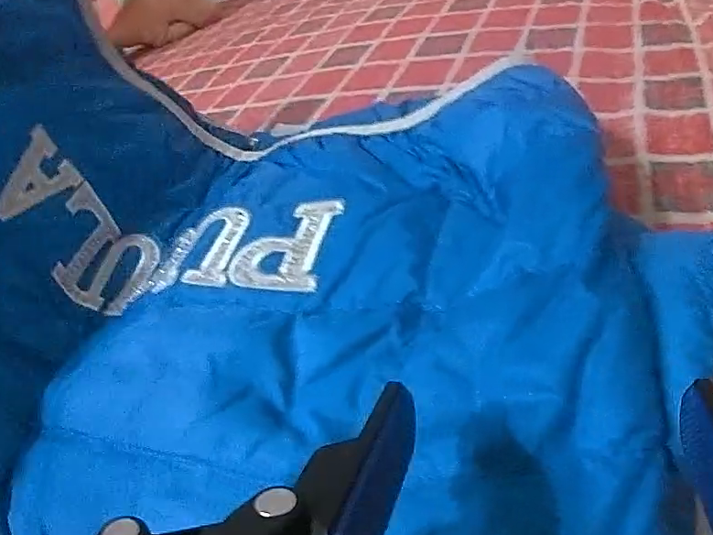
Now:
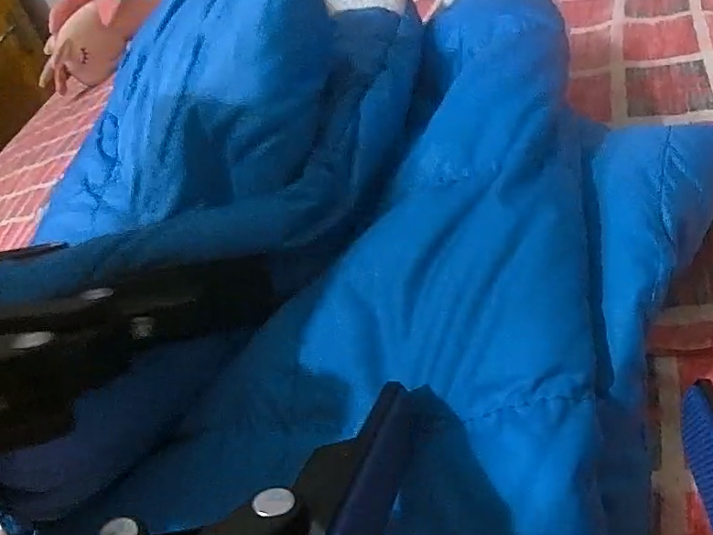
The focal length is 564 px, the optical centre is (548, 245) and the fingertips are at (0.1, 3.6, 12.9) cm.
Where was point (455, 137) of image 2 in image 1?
[537, 236]
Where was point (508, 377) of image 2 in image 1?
[599, 443]
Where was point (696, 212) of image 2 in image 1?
out of view
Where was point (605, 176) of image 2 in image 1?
[654, 276]
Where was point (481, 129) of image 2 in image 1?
[557, 229]
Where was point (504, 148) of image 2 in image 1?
[575, 246]
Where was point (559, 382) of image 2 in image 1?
[639, 438]
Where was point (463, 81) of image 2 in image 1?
[528, 181]
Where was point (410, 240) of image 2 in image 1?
[502, 321]
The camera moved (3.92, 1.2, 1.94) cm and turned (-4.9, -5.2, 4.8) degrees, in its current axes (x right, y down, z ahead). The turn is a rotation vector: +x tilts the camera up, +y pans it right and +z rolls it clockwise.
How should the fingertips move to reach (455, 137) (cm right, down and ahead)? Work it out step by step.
Same point in image 1: (537, 236)
Lens distortion: small
With the camera's turn undone = (537, 236) rotated by (4.9, 5.2, -4.8) degrees = (586, 186)
Shift in x = 586 - 455 = 131 px
Pixels from centre = 586 - 548 = 38 px
Depth = (focal length · move right - pixels from centre · move ahead) / shift = (564 · 3.92 - 38 · 1.94) / 131 = (2210.88 - 73.72) / 131 = 2137.16 / 131 = 16.3 cm
Right of the camera = (x - centre x) · depth / focal length = (455 - 548) · 16.3 / 564 = -2.7 cm
Down from the camera = (y - centre y) · depth / focal length = (137 - 245) · 16.3 / 564 = -3.1 cm
From the fingertips = (right, down, depth) - fingertips = (-2.7, -3.1, 16.3) - (0.1, 3.6, 12.9) = (-2.8, -6.7, 3.4) cm
Would closing now pinch that exact spot? no
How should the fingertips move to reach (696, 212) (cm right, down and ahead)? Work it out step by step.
Same point in image 1: out of view, so can't triangulate
Depth ≈ 15.9 cm
Right of the camera = (x - centre x) · depth / focal length = (696 - 548) · 15.9 / 564 = 4.2 cm
Down from the camera = (y - centre y) · depth / focal length = (212 - 245) · 15.9 / 564 = -0.9 cm
From the fingertips = (right, down, depth) - fingertips = (4.2, -0.9, 15.9) - (0.1, 3.6, 12.9) = (4.1, -4.5, 3.0) cm
Would closing now pinch that exact spot? no
